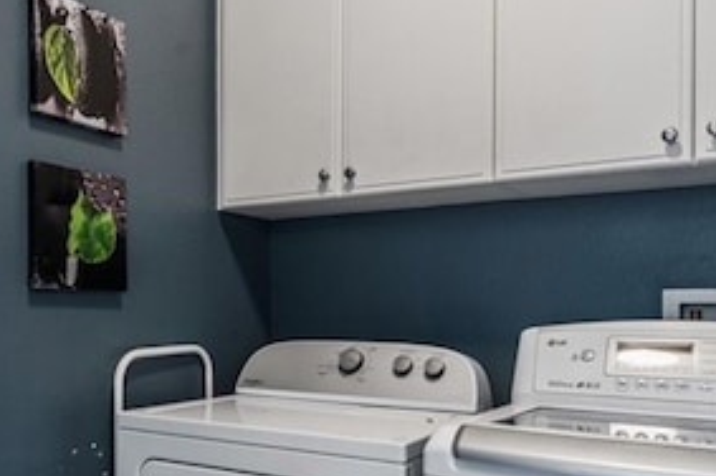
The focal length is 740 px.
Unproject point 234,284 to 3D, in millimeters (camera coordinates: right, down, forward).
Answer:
(-406, 154, 2346)

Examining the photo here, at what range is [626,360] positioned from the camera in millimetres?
1746

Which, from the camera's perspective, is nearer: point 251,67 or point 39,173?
point 39,173

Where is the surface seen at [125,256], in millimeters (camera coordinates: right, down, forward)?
(-612, 51, 1874)

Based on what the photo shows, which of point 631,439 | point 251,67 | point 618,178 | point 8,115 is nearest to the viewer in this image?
point 631,439

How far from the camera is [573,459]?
4.11ft

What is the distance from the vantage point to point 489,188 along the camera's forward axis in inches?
78.8

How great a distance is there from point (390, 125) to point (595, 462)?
106cm

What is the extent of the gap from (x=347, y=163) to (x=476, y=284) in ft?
1.75

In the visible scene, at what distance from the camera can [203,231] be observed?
7.28 ft

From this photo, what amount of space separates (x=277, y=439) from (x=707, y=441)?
2.51ft

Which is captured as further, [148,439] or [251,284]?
[251,284]

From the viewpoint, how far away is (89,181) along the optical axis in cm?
178

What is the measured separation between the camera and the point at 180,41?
2163 millimetres

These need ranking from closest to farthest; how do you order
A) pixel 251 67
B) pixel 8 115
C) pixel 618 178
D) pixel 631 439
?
1. pixel 631 439
2. pixel 8 115
3. pixel 618 178
4. pixel 251 67

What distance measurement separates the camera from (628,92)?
5.82 ft

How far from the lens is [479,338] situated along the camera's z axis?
7.30ft

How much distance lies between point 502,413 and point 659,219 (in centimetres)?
73

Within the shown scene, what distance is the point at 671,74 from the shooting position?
1.74 m

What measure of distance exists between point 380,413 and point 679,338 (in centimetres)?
67

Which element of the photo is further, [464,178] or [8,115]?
[464,178]

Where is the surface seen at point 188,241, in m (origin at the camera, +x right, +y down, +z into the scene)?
(-0.51, 0.01, 2.15)

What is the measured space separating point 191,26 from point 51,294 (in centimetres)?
95
